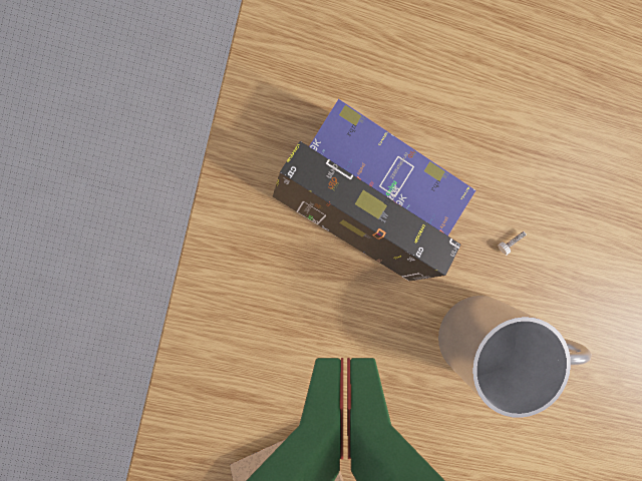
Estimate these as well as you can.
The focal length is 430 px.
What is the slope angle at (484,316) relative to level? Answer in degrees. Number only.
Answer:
90
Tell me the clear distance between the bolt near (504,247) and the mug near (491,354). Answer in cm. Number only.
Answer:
4.2
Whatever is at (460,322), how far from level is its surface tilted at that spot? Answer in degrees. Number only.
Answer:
90
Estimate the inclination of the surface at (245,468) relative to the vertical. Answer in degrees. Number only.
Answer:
53
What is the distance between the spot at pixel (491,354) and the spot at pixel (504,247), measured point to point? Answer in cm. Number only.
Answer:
10.3
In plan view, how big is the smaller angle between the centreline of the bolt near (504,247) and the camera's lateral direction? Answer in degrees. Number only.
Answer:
36
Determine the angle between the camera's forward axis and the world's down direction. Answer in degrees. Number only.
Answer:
5
